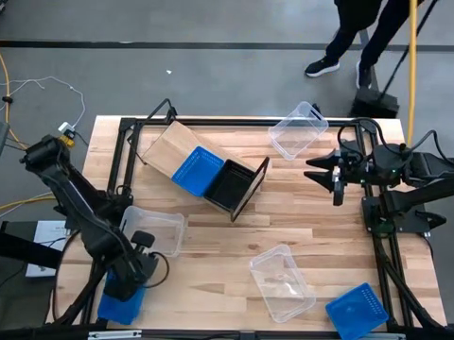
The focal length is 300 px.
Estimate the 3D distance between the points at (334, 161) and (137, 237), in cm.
58.9
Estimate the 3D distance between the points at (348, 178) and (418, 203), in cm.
31.6
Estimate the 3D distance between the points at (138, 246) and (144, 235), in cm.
3.2
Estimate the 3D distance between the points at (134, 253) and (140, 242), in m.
0.069
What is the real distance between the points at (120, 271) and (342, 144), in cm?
58.6
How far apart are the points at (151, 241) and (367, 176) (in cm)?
61.1
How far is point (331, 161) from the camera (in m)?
0.750
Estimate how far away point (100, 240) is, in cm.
67.6
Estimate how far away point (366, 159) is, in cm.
70.1
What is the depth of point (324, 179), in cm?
72.6
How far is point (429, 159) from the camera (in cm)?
67.4
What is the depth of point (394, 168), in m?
0.606
